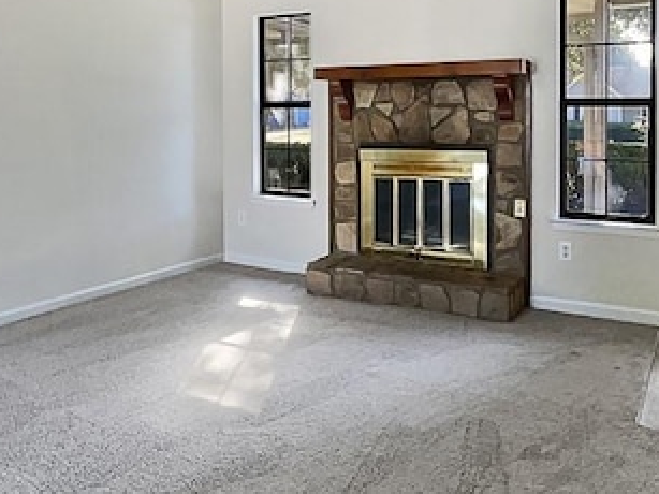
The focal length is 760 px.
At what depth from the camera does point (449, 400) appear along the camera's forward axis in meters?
3.38

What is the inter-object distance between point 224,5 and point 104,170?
191 cm

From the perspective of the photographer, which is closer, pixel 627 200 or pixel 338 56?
pixel 627 200

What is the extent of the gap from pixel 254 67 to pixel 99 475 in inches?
168

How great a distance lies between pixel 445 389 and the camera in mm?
3513

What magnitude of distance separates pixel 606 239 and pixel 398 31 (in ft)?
6.84

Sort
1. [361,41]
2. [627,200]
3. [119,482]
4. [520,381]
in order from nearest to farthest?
[119,482] < [520,381] < [627,200] < [361,41]

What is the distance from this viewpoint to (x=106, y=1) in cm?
529

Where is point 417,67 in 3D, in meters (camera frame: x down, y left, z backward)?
(-1.21, -0.59, -5.10)

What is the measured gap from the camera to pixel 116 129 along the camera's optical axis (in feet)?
18.0

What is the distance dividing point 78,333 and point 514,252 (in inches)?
110

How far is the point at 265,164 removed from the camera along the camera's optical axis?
6423 mm

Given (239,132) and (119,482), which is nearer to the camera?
(119,482)

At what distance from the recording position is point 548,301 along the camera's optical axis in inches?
197

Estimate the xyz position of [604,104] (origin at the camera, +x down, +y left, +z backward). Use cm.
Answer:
(-89, -172, -471)

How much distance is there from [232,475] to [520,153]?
3.12m

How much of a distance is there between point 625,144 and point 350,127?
6.41ft

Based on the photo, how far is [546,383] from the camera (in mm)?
3582

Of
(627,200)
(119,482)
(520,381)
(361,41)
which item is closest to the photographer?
(119,482)

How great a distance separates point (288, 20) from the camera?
614 centimetres

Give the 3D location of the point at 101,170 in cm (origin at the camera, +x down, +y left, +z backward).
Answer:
(-54, 160, -538)

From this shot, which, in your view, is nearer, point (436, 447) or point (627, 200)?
point (436, 447)

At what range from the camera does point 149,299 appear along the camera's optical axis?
17.5ft
